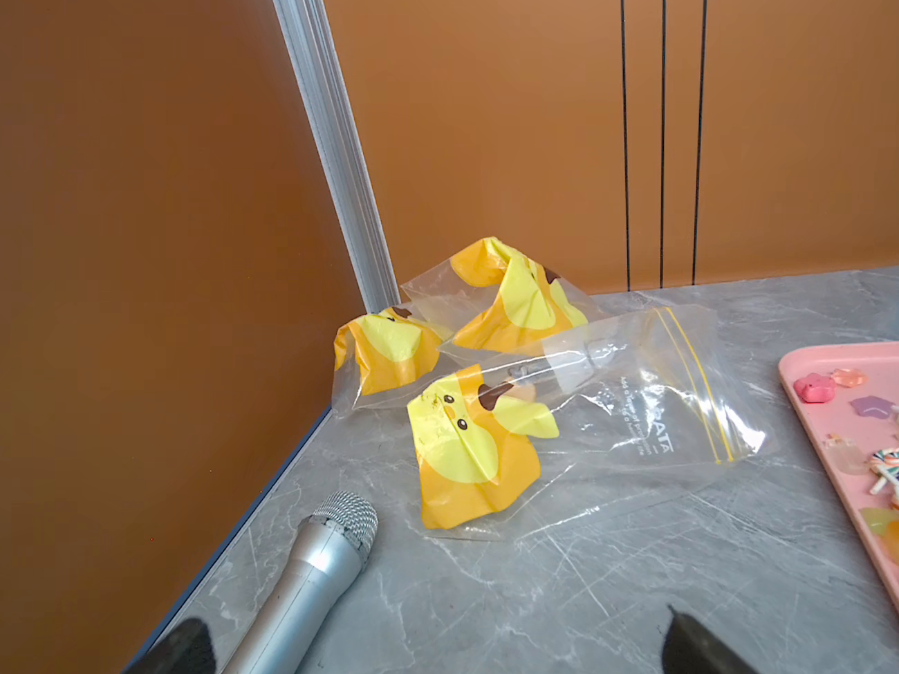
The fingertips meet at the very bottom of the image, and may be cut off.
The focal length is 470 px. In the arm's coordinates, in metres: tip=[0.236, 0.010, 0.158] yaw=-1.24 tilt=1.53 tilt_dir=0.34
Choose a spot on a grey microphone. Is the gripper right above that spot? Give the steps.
Grey microphone: pixel (336, 536)
Going straight down, the gripper lands: below the picture
Offset right in the picture ≈ -0.085 m
Offset up in the picture ≈ 0.141 m
Picture right, in the arm's axes = (cos(yaw), sin(yaw)) = (cos(-1.24), sin(-1.24)) = (0.325, -0.946)
Picture up, in the arm's axes = (-sin(yaw), cos(yaw)) = (0.946, 0.325)
Move = offset right × picture right + offset up × picture up = -0.085 × (0.325, -0.946) + 0.141 × (0.946, 0.325) = (0.106, 0.126) m
Goal = tip + move = (0.236, 0.010) + (0.106, 0.126) = (0.342, 0.136) m
Distance to move = √(0.106² + 0.126²) = 0.165 m
Lined up (within 0.02 m)? 0.165 ≥ 0.02, so no
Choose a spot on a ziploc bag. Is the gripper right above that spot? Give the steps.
Ziploc bag: pixel (622, 397)
Going straight down, the gripper lands: below the picture
Offset right in the picture ≈ 0.088 m
Offset up in the picture ≈ 0.159 m
Picture right, in the arm's axes = (cos(yaw), sin(yaw)) = (cos(-1.24), sin(-1.24)) = (0.325, -0.946)
Picture up, in the arm's axes = (-sin(yaw), cos(yaw)) = (0.946, 0.325)
Move = offset right × picture right + offset up × picture up = 0.088 × (0.325, -0.946) + 0.159 × (0.946, 0.325) = (0.179, -0.032) m
Goal = tip + move = (0.236, 0.010) + (0.179, -0.032) = (0.415, -0.022) m
Distance to move = √(0.179² + (-0.032)²) = 0.182 m
Lined up (within 0.02 m)? 0.182 ≥ 0.02, so no
